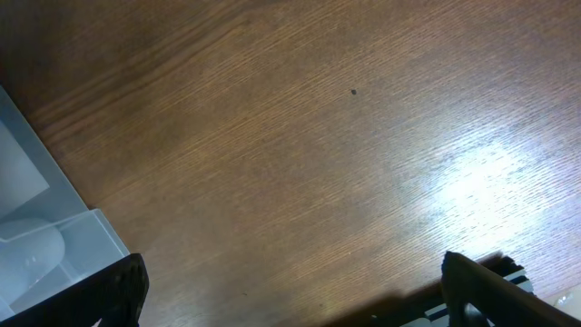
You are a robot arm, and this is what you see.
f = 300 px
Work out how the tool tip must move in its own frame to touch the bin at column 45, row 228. left by 9.8 inches, then down by 4.5 inches, then forward by 6.7 inches
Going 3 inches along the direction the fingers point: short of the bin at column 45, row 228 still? yes
